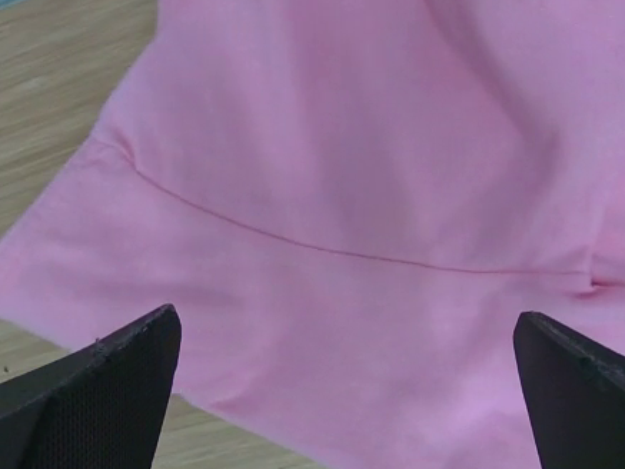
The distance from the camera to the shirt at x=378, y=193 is twenty-three centimetres.
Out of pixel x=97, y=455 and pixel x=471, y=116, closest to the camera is pixel x=97, y=455.
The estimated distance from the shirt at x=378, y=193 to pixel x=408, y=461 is eleven centimetres.
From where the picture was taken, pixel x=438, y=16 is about twenty-two centimetres away.
